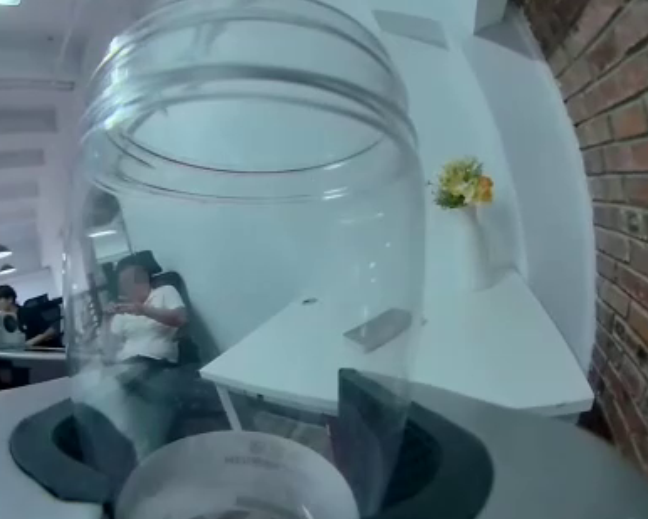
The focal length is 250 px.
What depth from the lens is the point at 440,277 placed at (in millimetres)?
831

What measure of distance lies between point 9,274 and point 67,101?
3.30 meters

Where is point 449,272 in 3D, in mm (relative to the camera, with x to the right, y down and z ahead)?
(388, 44, 800)

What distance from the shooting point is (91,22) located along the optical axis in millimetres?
1054

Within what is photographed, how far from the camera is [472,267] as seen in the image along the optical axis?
71.9 centimetres

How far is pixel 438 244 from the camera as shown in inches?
31.83

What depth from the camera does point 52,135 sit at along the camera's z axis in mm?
1877

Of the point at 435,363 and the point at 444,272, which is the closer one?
the point at 435,363

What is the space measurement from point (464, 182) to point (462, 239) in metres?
0.16

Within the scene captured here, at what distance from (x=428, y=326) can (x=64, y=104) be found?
398.2cm

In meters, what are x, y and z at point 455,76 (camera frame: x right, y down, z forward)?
(0.454, -0.551, 0.694)

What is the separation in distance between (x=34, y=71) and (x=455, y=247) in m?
3.50

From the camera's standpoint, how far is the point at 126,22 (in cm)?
103.8

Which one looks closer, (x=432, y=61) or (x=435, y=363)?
(x=435, y=363)

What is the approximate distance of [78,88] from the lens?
147.0 centimetres

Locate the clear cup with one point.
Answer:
(245, 294)

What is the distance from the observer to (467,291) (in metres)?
0.75
